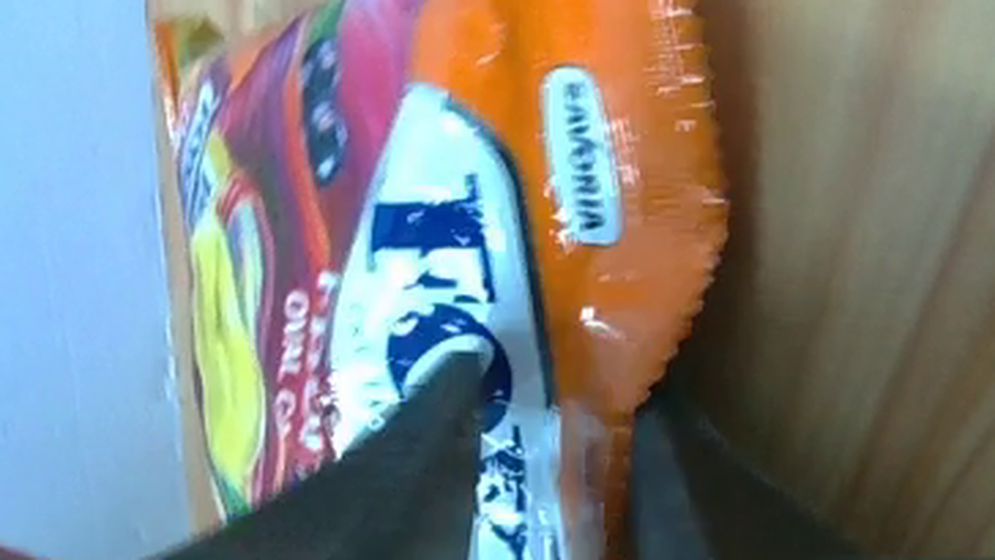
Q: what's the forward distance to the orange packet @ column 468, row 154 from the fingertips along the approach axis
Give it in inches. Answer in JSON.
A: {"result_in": 0.5}
